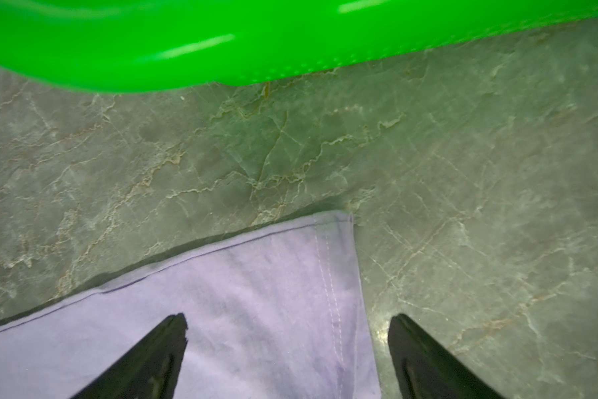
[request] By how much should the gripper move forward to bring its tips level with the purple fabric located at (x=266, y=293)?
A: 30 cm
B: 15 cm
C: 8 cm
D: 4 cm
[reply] D
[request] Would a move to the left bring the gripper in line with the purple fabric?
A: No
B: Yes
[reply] B
